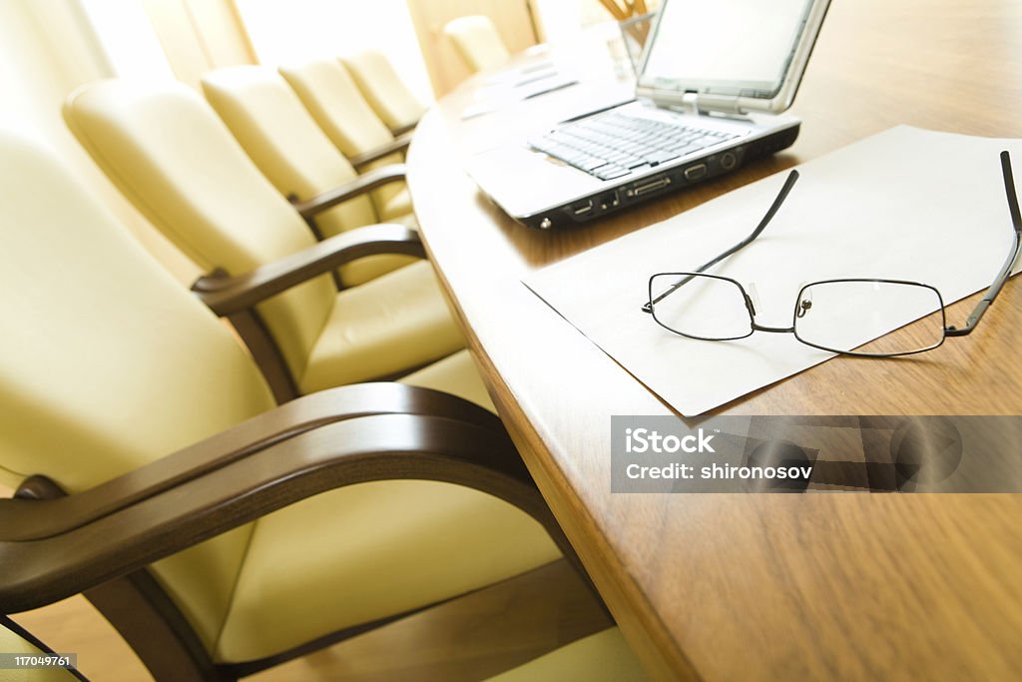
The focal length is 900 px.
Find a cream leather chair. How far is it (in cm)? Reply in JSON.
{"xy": [263, 243], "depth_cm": 166.6}
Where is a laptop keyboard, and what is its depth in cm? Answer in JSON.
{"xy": [623, 142], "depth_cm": 113.1}
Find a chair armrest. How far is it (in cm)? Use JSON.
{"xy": [304, 267], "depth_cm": 152.2}
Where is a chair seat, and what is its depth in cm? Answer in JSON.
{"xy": [371, 560], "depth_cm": 106.5}
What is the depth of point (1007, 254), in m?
0.74
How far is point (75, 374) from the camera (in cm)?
104.2
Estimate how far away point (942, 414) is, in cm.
65.1
